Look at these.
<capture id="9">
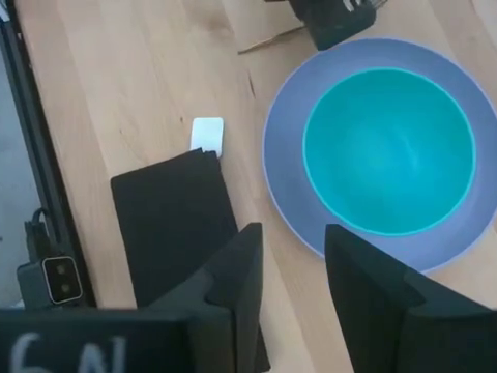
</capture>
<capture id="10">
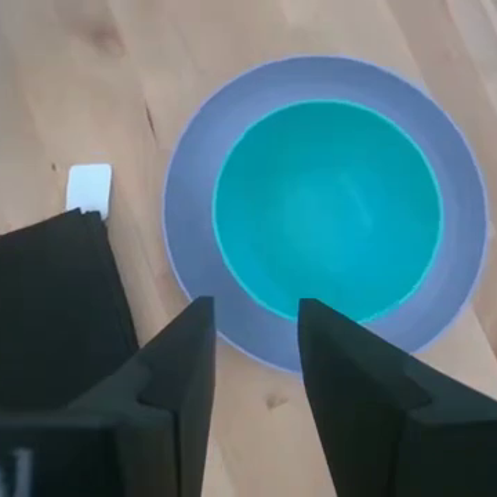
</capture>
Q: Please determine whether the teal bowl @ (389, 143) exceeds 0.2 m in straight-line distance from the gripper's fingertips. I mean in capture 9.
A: Yes
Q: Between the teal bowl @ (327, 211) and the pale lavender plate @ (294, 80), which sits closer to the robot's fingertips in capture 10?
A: The teal bowl
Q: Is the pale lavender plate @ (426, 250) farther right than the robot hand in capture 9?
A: Yes
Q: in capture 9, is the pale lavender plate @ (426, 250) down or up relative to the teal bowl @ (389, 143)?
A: Down
